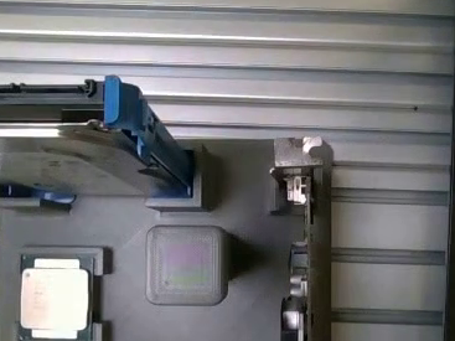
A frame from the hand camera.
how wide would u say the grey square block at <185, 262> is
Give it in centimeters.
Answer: about 3 cm
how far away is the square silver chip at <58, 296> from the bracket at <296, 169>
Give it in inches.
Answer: about 7 in
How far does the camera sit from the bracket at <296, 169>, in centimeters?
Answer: about 21 cm
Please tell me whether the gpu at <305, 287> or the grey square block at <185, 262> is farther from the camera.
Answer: the gpu
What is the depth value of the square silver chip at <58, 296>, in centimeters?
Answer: about 30 cm
